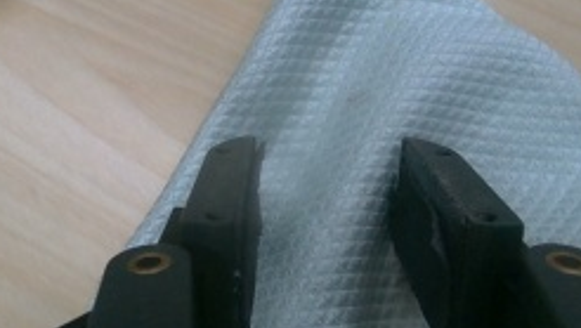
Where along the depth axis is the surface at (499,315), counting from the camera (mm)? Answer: Approximately 71 millimetres.
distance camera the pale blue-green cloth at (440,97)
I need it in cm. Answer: Approximately 10.7 centimetres.
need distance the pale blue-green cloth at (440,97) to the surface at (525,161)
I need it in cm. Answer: Approximately 2.2 centimetres.
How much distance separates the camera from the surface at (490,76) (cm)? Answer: Approximately 11.2 centimetres.
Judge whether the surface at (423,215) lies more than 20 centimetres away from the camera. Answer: No.
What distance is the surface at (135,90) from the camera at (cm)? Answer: Approximately 12.5 centimetres.
